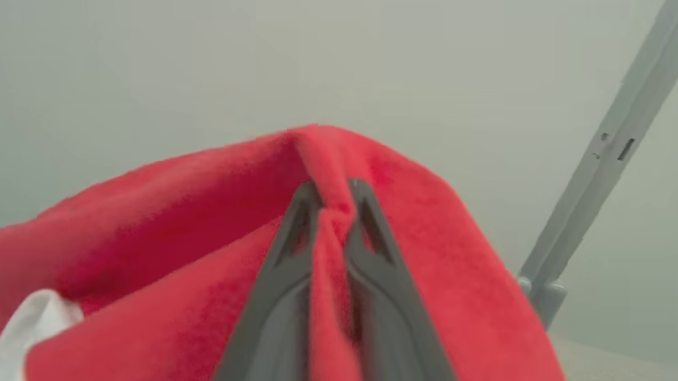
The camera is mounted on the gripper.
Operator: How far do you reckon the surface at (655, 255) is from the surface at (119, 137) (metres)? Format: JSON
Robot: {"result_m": 0.841}
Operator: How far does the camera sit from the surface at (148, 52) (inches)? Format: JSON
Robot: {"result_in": 23.9}
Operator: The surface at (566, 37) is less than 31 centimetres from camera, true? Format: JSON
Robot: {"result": false}
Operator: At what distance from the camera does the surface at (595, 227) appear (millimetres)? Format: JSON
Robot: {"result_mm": 752}
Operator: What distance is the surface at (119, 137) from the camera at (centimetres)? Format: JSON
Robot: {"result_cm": 66.4}
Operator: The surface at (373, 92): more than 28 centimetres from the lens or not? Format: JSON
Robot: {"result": true}
